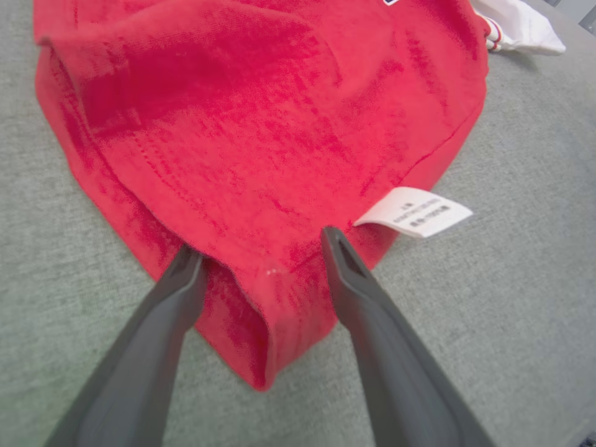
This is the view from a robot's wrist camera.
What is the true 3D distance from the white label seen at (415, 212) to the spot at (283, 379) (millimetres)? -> 67
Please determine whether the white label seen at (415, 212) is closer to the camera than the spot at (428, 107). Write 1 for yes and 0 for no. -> 1
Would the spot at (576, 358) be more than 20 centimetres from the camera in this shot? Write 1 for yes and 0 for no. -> 0
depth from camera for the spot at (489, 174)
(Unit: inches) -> 6
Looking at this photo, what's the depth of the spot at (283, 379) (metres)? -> 0.09
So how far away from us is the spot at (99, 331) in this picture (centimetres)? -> 8
